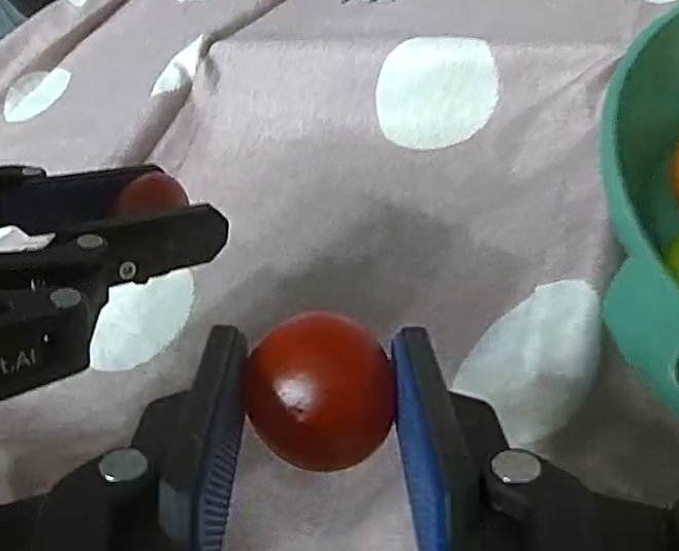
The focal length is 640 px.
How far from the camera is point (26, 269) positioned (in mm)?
136

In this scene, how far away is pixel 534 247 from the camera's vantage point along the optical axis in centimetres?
23.8

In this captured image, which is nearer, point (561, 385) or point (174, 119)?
point (561, 385)

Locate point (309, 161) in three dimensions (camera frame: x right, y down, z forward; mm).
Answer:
(-16, -62, 340)

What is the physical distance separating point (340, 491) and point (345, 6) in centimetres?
33.9

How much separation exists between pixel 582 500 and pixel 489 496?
0.01m

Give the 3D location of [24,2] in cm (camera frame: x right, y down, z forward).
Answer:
(-78.7, -65.5, 132.2)

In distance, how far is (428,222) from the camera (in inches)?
11.19

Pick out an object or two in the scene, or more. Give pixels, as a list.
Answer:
- green bowl [631, 173]

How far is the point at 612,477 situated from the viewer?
18.0cm

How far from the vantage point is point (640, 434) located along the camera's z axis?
0.19 meters

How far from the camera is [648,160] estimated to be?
0.706ft

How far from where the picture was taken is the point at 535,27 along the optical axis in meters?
0.34

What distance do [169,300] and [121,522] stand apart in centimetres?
24.2

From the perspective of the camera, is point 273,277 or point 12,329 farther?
point 273,277

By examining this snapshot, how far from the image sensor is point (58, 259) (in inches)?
5.56

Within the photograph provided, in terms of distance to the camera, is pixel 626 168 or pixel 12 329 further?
pixel 626 168

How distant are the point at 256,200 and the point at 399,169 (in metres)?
0.08
